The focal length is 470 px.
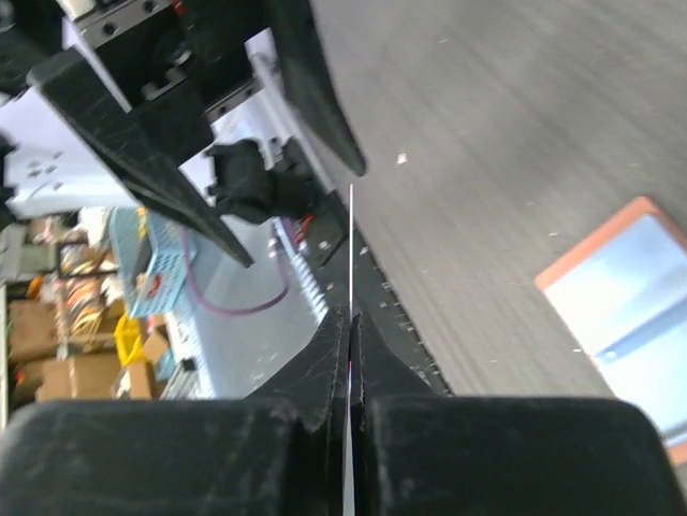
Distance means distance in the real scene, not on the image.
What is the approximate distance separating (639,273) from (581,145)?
11.2cm

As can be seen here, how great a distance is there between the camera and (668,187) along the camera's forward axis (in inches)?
12.34

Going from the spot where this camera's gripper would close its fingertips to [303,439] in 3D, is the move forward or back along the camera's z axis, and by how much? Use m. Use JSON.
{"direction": "back", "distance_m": 0.106}

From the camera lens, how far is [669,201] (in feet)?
1.03

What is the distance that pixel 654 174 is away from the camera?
0.32 metres

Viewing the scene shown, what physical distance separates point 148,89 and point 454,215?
30.7 centimetres

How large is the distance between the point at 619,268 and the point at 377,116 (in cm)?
32.5

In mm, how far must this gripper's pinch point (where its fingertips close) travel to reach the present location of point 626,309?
265

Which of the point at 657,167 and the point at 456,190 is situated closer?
the point at 657,167

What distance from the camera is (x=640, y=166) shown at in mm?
328

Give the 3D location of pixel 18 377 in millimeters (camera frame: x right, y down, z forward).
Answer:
(-2488, 918, 3627)

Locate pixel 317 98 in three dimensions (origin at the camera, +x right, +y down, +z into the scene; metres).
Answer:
(-0.014, -0.084, 0.246)

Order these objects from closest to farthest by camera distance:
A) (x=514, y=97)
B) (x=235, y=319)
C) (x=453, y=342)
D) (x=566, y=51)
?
1. (x=566, y=51)
2. (x=514, y=97)
3. (x=453, y=342)
4. (x=235, y=319)

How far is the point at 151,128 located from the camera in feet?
0.80

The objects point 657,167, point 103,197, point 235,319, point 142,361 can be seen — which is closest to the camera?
point 657,167

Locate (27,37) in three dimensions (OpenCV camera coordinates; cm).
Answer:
(-17.5, -12.2, 26.2)

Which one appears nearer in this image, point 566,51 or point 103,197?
point 566,51

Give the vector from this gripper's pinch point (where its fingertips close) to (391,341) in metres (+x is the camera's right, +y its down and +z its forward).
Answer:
(0.051, 0.076, 0.370)

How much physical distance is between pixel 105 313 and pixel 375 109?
12.223ft

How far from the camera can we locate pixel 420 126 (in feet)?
1.63

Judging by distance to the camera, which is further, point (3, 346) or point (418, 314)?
point (3, 346)

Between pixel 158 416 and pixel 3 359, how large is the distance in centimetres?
449.1

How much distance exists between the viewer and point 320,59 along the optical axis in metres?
0.24

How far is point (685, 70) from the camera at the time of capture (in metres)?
0.31

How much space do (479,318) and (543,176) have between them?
140 millimetres

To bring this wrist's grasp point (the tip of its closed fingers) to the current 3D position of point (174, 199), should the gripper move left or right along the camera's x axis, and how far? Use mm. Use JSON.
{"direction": "left", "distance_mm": 84}

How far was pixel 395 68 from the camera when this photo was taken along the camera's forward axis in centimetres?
53.0
